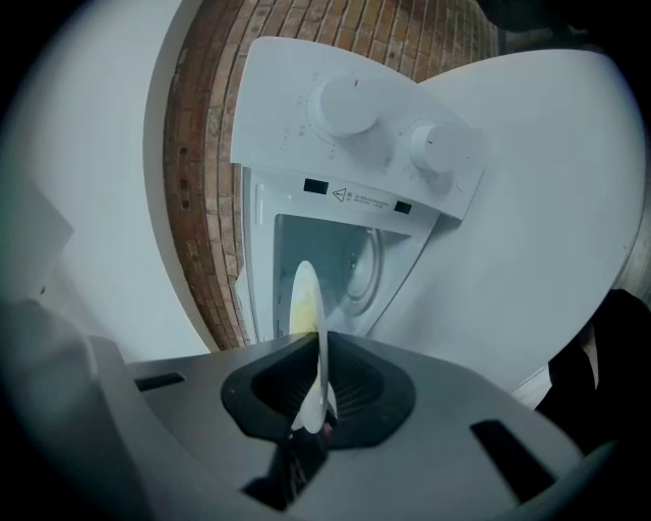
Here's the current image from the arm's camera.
the depth at the spot at column 461, row 332 (m)? No need to be exact. Just the number.
0.14
In this image, is the spot at column 299, row 236 over 0.6m away from the camera?
no
Distance of the spot at column 461, row 332 relative to the spot at column 382, row 280 (m)? No need to be exact. Just the number.
0.14
